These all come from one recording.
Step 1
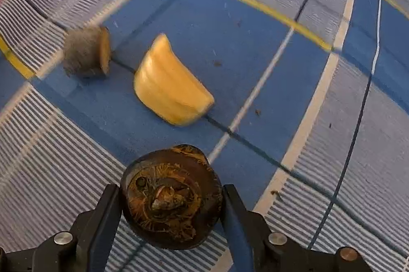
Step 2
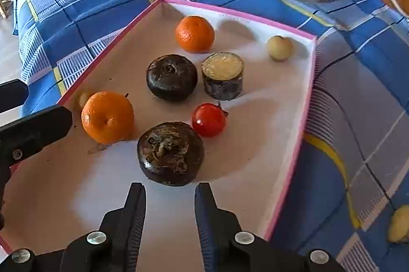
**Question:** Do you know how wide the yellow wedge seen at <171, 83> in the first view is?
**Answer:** roughly 3.2 centimetres

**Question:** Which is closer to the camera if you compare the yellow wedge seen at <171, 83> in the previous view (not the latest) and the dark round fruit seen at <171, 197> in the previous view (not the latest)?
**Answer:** the dark round fruit

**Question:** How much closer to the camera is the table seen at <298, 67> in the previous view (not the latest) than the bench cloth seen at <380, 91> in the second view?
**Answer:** 4.8 centimetres

